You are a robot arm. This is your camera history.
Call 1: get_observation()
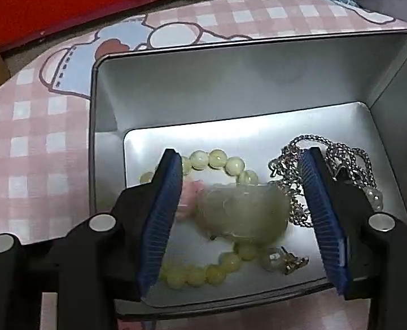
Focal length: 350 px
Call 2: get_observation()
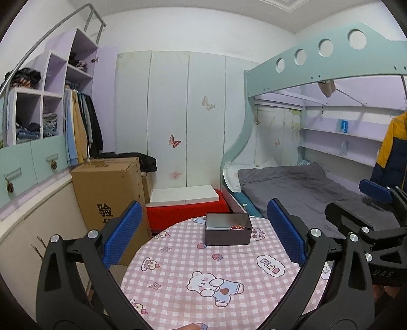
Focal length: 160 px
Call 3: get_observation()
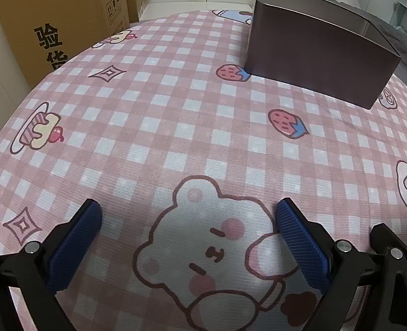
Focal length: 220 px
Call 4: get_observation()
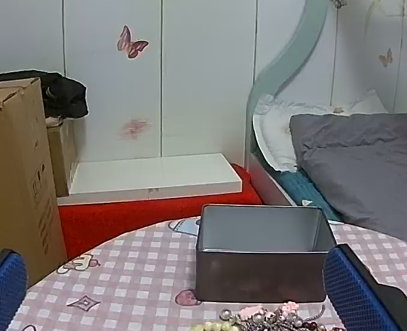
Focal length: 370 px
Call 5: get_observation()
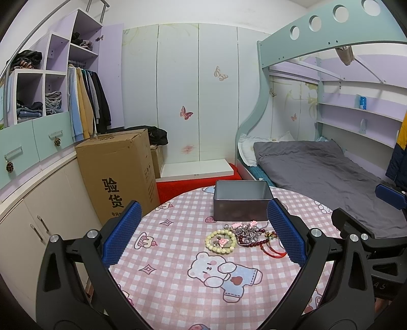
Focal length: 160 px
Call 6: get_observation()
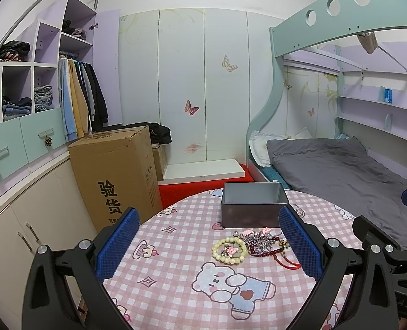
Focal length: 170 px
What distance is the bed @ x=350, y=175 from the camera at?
about 85.5 cm
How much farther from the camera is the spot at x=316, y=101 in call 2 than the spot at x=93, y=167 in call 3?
123.5 cm
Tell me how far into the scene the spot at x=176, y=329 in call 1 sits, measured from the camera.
about 15.2 cm
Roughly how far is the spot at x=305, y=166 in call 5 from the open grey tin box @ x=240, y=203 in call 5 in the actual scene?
about 101.8 cm
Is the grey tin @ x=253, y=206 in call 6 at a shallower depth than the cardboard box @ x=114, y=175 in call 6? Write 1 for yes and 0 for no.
1
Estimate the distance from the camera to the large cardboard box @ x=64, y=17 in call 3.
about 47.7 cm
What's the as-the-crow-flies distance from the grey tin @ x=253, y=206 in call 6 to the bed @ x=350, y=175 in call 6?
about 99.9 cm
